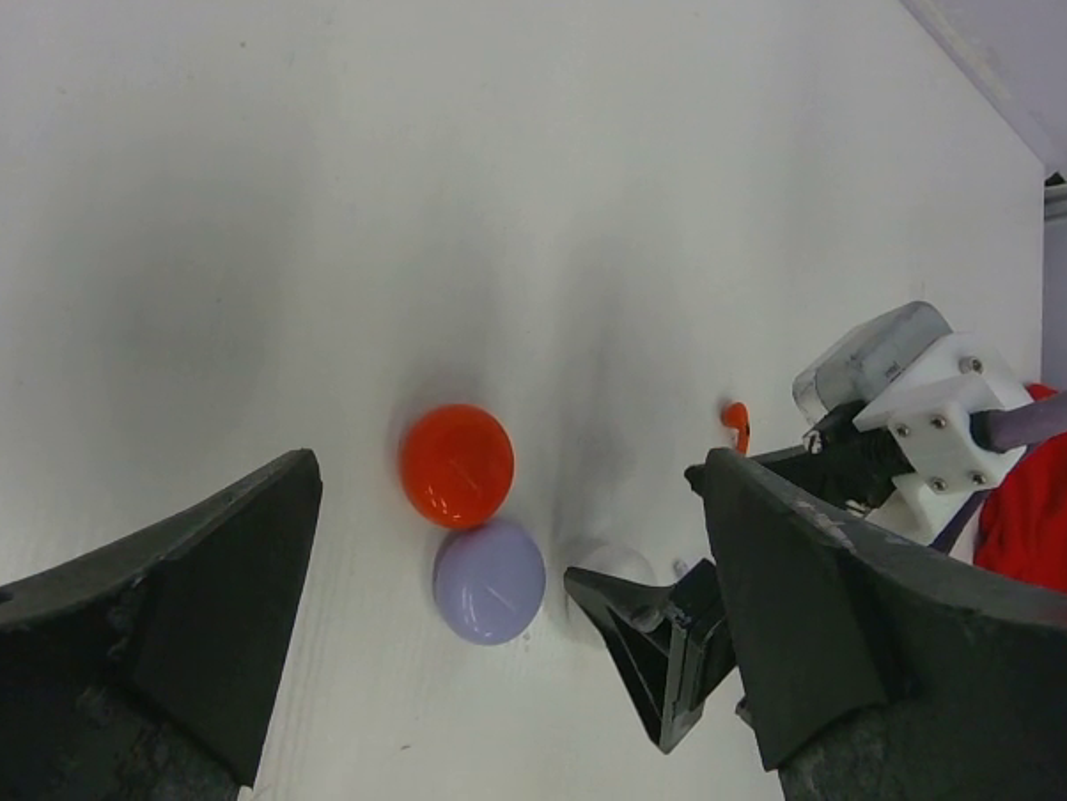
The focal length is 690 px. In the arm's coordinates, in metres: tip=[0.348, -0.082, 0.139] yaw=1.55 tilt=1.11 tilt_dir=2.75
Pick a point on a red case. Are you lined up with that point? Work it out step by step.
Red case: at (458, 465)
Spot straight below the gripper: (304, 460)
Error right in the picture ≈ 0.053 m
Error up in the picture ≈ -0.002 m
Picture right, in the arm's axes = (cos(yaw), sin(yaw)) = (cos(1.55), sin(1.55)) = (0.021, 1.000)
Picture up, in the arm's axes = (-sin(yaw), cos(yaw)) = (-1.000, 0.021)
Move = error right * picture right + error up * picture up = 0.053 * (0.021, 1.000) + (-0.002) * (-1.000, 0.021) = (0.003, 0.053) m
New position = tip + move = (0.348, -0.082) + (0.003, 0.053) = (0.351, -0.029) m
Distance to move = sqrt(0.003^2 + 0.053^2) = 0.053 m
Lined up (within 0.02 m)? 0.053 >= 0.02, so no
